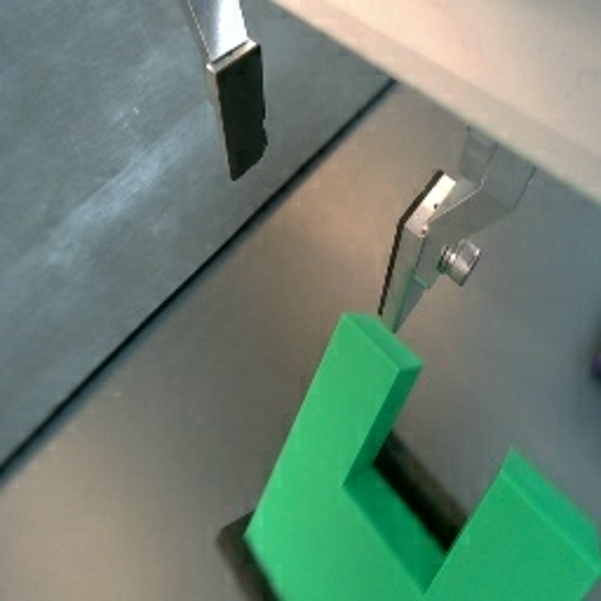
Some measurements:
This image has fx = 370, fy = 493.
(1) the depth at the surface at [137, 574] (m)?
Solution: 0.211
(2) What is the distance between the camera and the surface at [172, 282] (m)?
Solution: 0.290
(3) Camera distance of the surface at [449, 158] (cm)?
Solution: 31.3
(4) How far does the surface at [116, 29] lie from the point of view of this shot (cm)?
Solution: 28.4
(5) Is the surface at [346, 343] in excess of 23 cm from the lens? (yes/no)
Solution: No
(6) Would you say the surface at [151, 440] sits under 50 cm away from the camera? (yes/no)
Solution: Yes
